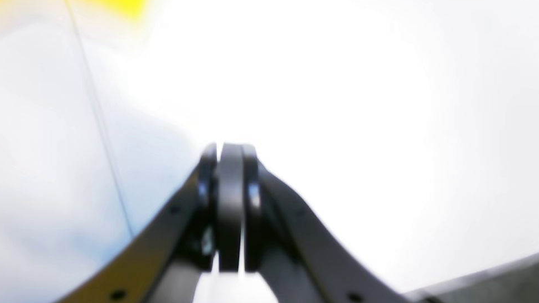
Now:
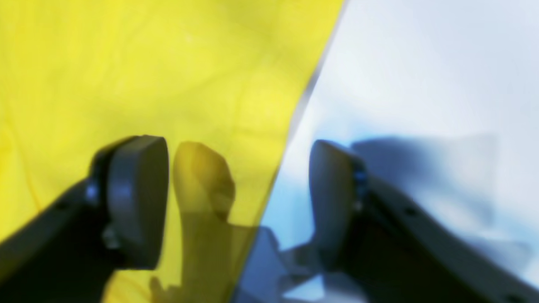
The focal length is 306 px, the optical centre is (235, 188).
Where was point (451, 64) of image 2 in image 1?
out of view
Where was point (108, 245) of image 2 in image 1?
on the gripper
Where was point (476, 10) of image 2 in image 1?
out of view
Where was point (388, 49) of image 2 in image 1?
out of view
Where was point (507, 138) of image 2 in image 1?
out of view
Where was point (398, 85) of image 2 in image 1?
out of view
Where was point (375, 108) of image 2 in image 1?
out of view
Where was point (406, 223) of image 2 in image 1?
on the gripper
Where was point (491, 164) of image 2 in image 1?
out of view
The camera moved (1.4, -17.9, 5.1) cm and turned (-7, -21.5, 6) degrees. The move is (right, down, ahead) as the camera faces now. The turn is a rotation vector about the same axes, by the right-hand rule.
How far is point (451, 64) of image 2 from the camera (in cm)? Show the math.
Same point in image 1: out of view, so can't triangulate
Depth by eye ≈ 9.3 cm
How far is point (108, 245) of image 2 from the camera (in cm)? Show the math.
Same point in image 1: it moves with the camera, so can't triangulate
Depth by eye ≈ 8.5 cm
